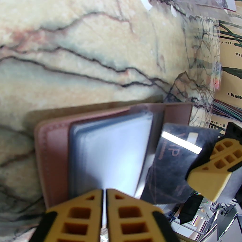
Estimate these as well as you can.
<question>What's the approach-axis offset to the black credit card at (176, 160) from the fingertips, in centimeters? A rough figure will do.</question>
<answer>Approximately 2 cm</answer>
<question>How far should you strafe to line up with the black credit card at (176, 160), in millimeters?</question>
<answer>62 mm to the right</answer>
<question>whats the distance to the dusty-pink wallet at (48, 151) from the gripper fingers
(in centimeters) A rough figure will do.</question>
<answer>Approximately 5 cm</answer>
